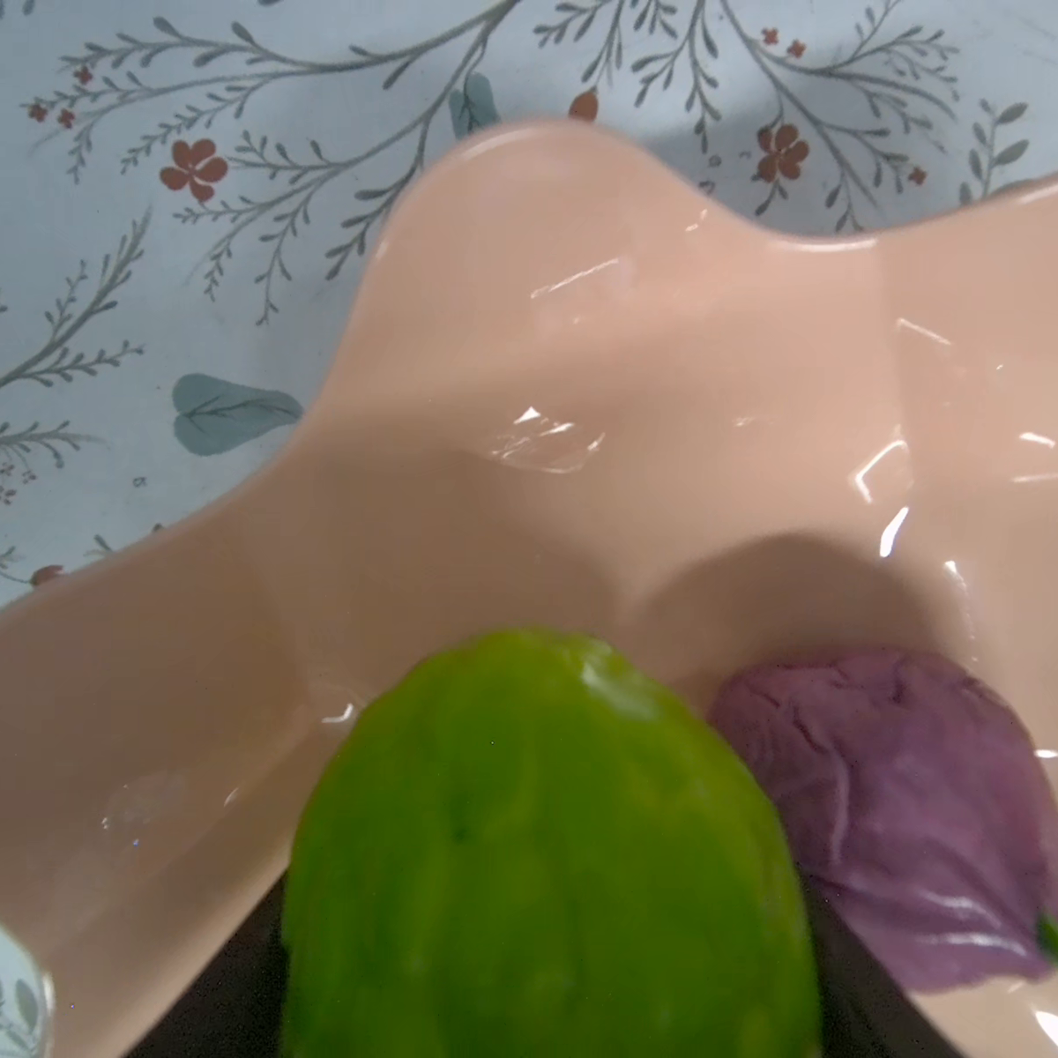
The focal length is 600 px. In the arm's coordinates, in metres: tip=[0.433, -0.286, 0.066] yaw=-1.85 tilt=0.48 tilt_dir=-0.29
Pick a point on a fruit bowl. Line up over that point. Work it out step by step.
Fruit bowl: pixel (678, 431)
Going straight down, the gripper lands at: (528, 759)
Error right in the image ≈ 0.028 m
Error up in the image ≈ 0.067 m
Image right, in the arm's axes = (cos(yaw), sin(yaw)) = (cos(-1.85), sin(-1.85)) = (-0.276, -0.961)
Image up, in the arm's axes = (-sin(yaw), cos(yaw)) = (0.961, -0.276)
Move = error right * image right + error up * image up = 0.028 * (-0.276, -0.961) + 0.067 * (0.961, -0.276) = (0.057, -0.045) m
Target = tip + move = (0.433, -0.286) + (0.057, -0.045) = (0.490, -0.331) m
Distance to move = sqrt(0.057^2 + (-0.045)^2) = 0.073 m
Lined up to begin with (within 0.02 m)? 0.073 >= 0.02, so no
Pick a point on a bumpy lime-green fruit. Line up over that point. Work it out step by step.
Bumpy lime-green fruit: pixel (460, 861)
Going straight down, the gripper lands at: (528, 759)
Error right in the image ≈ -0.006 m
Error up in the image ≈ 0.019 m (measured in the arm's xy plane; from this camera angle, the point appears below the landing spot)
Image right, in the arm's axes = (cos(yaw), sin(yaw)) = (cos(-1.85), sin(-1.85)) = (-0.276, -0.961)
Image up, in the arm's axes = (-sin(yaw), cos(yaw)) = (0.961, -0.276)
Move = error right * image right + error up * image up = -0.006 * (-0.276, -0.961) + 0.019 * (0.961, -0.276) = (0.020, 0.001) m
Target = tip + move = (0.433, -0.286) + (0.020, 0.001) = (0.453, -0.285) m
Distance to move = sqrt(0.020^2 + 0.001^2) = 0.02002 m
Lined up to begin with (within 0.02 m)? 0.02002 >= 0.02, so no
